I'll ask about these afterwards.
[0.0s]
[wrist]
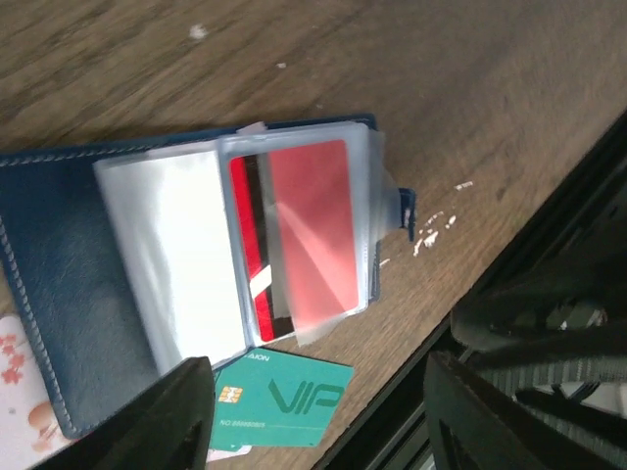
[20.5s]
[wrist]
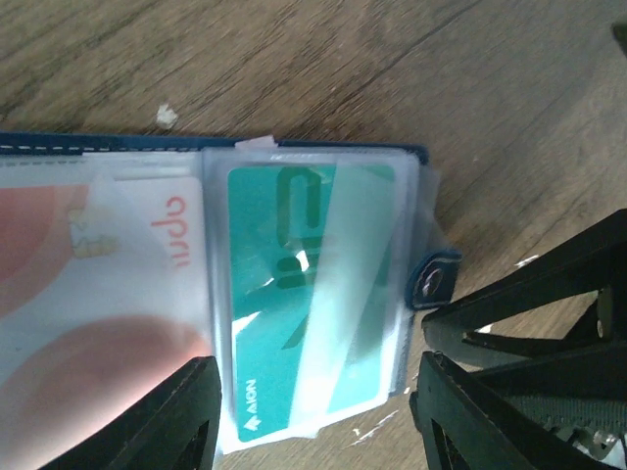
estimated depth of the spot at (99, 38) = 8.9 cm.
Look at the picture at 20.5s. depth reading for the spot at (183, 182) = 9.6 cm.
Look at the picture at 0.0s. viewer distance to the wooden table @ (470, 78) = 22.1 cm.
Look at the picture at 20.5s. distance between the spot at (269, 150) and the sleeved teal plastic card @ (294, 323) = 5.2 cm.
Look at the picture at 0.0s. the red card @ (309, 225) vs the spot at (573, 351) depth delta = 6.7 cm.
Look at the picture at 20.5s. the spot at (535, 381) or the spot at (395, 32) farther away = The spot at (395, 32).
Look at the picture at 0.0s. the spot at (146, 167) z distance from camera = 13.0 cm.
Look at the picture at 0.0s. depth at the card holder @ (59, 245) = 13.0 cm.
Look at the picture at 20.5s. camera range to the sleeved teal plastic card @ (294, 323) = 11.8 cm.
